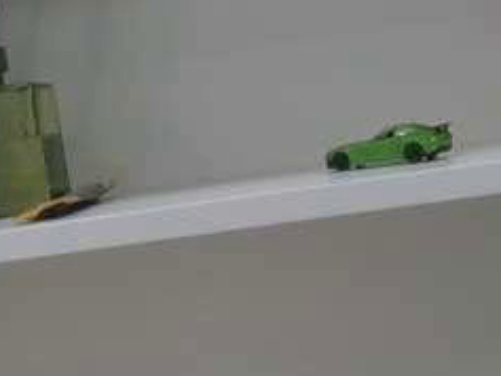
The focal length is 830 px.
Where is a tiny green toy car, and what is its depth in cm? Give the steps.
Location: (404, 144)
Endpoints: (329, 152), (454, 139)
Size in the image = √((454 − 329)² + (152 − 139)²) = 126 px
Physical size ≈ 7.9 cm
Distance = focal length × physical size ÷ size in the image = 830 × 7.9 ÷ 126 = 52.0 cm
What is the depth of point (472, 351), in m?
0.716
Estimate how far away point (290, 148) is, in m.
0.689
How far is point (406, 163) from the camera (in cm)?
52.3
